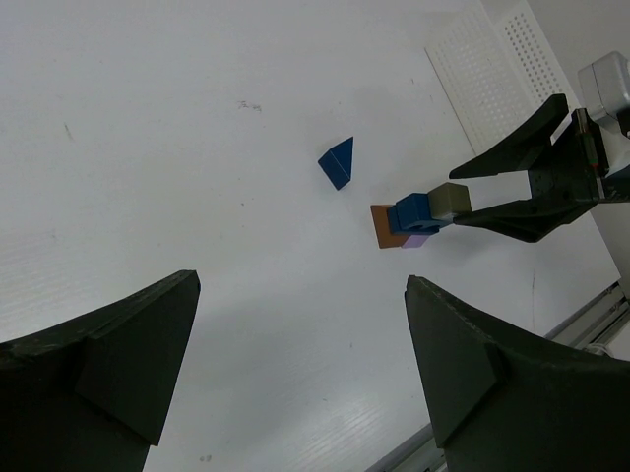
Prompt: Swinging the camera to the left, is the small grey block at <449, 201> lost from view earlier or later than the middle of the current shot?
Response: earlier

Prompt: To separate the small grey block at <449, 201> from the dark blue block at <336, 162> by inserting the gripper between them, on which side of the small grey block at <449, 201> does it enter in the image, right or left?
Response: left

